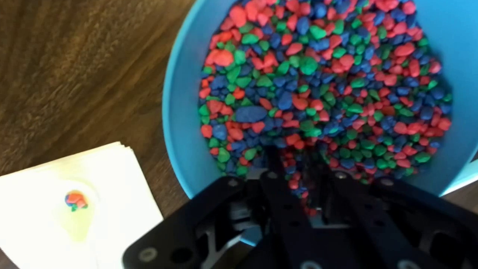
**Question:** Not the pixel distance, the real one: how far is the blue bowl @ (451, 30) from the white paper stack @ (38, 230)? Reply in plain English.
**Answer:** A straight line from the blue bowl @ (451, 30) to the white paper stack @ (38, 230) would be 12.2 inches long.

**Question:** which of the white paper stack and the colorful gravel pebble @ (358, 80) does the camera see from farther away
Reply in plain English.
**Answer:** Of the white paper stack and the colorful gravel pebble @ (358, 80), the one farther from the camera is the white paper stack.

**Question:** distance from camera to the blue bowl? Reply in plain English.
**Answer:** The distance from the camera to the blue bowl comes out to 5.8 inches.

